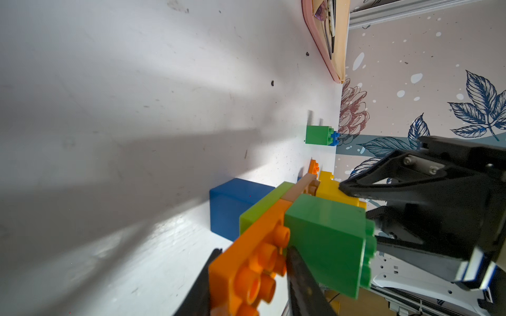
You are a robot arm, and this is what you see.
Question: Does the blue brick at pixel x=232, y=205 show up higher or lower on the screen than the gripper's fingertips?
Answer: higher

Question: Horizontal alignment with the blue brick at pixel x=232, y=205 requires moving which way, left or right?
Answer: left

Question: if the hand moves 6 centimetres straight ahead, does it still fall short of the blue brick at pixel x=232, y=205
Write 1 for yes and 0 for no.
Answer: 0

